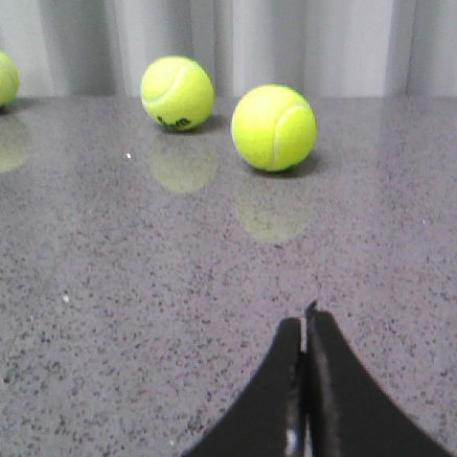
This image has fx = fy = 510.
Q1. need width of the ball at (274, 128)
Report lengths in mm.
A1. approximately 65 mm

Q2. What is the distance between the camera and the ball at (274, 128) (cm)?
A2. approximately 38 cm

